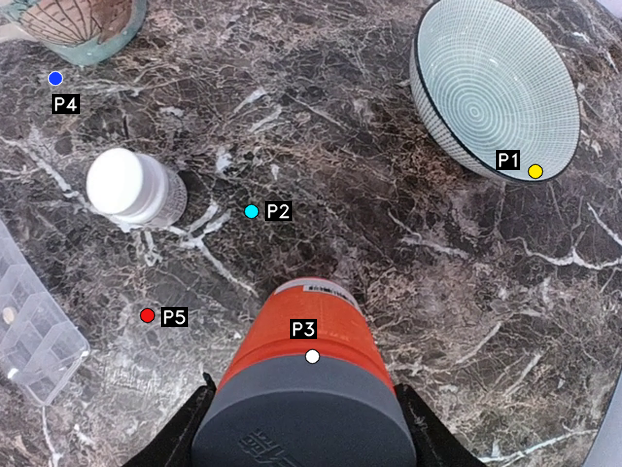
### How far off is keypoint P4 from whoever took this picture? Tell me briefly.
Roughly 17.8 cm.

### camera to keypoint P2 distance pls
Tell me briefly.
It's roughly 18.5 cm from the lens.

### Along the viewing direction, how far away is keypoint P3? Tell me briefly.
It's 7.5 cm away.

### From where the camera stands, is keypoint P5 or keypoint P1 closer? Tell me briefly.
Going with keypoint P1.

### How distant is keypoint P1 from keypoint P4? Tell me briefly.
They're about 31.3 cm apart.

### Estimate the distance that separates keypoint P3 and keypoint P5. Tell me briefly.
~14.2 cm

